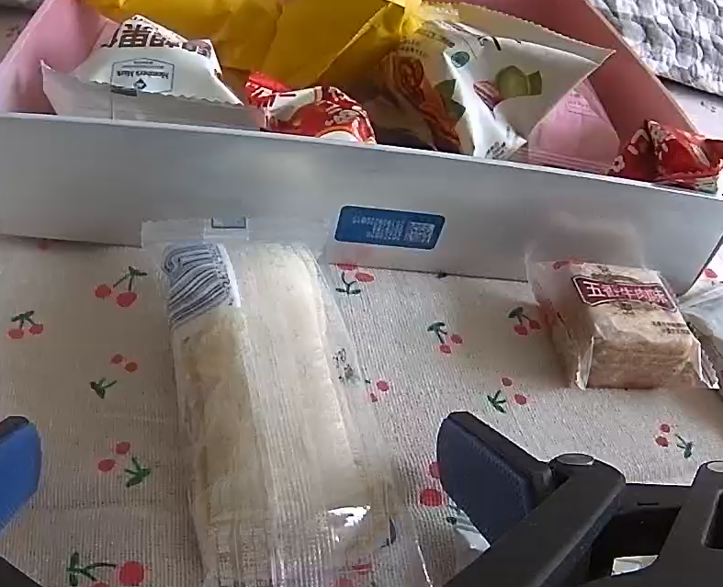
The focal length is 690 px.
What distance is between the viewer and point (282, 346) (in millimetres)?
152

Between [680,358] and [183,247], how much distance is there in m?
0.149

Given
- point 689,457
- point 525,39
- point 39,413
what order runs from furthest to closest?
point 525,39 > point 689,457 > point 39,413

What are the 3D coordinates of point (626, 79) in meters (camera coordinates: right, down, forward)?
(0.123, -0.093, 0.284)

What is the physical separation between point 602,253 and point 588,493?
143 mm

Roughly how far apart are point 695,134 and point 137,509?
23.1 cm

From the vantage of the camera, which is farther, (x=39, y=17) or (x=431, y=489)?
(x=39, y=17)

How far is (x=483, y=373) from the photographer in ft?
0.633

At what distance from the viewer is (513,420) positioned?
0.183 m

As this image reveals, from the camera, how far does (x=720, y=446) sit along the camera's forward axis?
0.187m

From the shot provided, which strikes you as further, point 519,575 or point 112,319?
point 112,319

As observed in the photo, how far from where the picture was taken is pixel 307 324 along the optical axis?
15.8 centimetres

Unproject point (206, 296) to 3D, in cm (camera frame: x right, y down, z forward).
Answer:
(-3.7, 0.1, 16.0)

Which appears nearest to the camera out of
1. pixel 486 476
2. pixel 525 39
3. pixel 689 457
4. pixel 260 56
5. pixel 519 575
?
pixel 519 575

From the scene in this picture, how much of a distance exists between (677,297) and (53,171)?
0.220m

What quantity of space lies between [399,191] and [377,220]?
0.039 ft

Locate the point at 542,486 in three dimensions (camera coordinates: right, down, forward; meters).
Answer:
(0.031, 0.032, 0.108)

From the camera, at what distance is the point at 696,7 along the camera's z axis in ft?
1.298

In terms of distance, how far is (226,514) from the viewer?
130 millimetres

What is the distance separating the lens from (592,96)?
0.912 ft

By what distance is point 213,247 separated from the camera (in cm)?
17.1

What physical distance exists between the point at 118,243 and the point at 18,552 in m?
0.103

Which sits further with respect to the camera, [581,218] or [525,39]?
[525,39]
